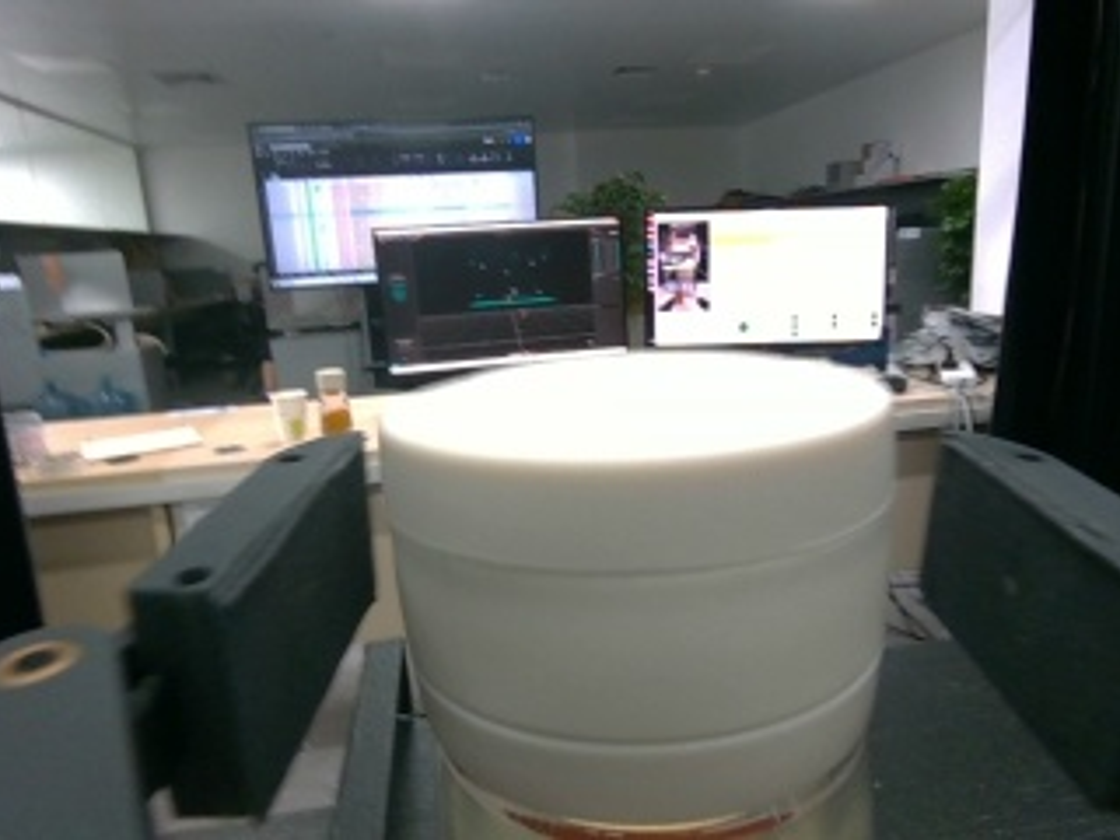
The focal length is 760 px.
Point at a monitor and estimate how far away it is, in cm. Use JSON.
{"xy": [355, 176], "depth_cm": 359.6}
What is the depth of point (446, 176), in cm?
364.1
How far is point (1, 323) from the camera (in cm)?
389.4
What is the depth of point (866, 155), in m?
4.880
